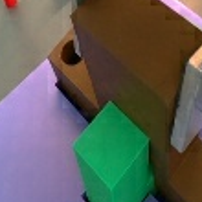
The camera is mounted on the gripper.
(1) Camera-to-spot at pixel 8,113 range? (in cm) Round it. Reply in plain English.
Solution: It's roughly 24 cm from the lens.
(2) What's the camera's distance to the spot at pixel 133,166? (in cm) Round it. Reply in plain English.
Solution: About 15 cm from the camera.
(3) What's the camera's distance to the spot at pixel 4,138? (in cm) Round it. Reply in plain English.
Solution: Looks like 23 cm.
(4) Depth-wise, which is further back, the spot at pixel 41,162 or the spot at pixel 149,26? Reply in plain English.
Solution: I think the spot at pixel 41,162.
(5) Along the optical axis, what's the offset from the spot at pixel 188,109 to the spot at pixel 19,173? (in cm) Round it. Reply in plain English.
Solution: The spot at pixel 19,173 is farther by 9 cm.
